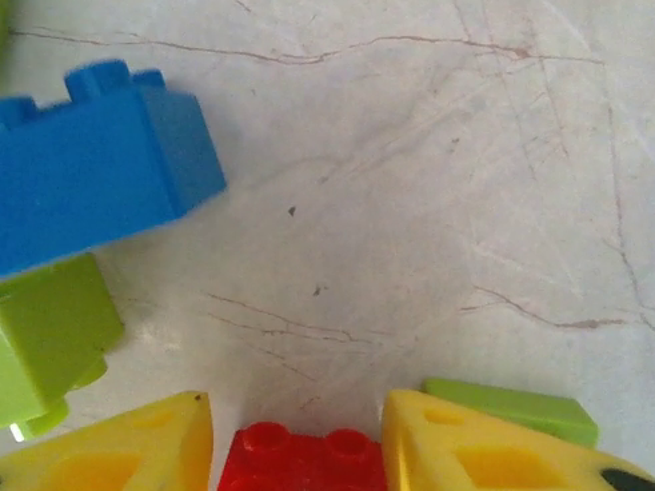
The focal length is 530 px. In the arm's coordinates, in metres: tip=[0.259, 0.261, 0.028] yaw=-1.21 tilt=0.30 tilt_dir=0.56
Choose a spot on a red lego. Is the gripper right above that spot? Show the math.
Red lego: at (288, 486)
Spot straight below the gripper: (300, 375)
Gap right in the image ~ 0.000 m
Gap up in the image ~ -0.009 m
Image right, in the arm's axes = (cos(yaw), sin(yaw)) = (cos(-1.21), sin(-1.21)) = (0.353, -0.936)
Image up, in the arm's axes = (-sin(yaw), cos(yaw)) = (0.936, 0.353)
Move = gap right * image right + gap up * image up = 0.000 * (0.353, -0.936) + (-0.009) * (0.936, 0.353) = (-0.008, -0.003) m
New position = tip + move = (0.259, 0.261) + (-0.008, -0.003) = (0.251, 0.258) m
Length of the move = sqrt((-0.008)**2 + (-0.003)**2) = 0.009 m
Lined up (within 0.02 m)? 0.009 < 0.02, so yes
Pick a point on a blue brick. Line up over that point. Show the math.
Blue brick: at (96, 168)
Spot straight below the gripper: (300, 375)
Gap right in the image ~ -0.026 m
Gap up in the image ~ 0.045 m
Image right, in the arm's axes = (cos(yaw), sin(yaw)) = (cos(-1.21), sin(-1.21)) = (0.353, -0.936)
Image up, in the arm's axes = (-sin(yaw), cos(yaw)) = (0.936, 0.353)
Move = gap right * image right + gap up * image up = -0.026 * (0.353, -0.936) + 0.045 * (0.936, 0.353) = (0.033, 0.040) m
New position = tip + move = (0.259, 0.261) + (0.033, 0.040) = (0.292, 0.301) m
Length of the move = sqrt(0.033**2 + 0.040**2) = 0.052 m
Lined up before the move (within 0.02 m)? 0.052 >= 0.02, so no
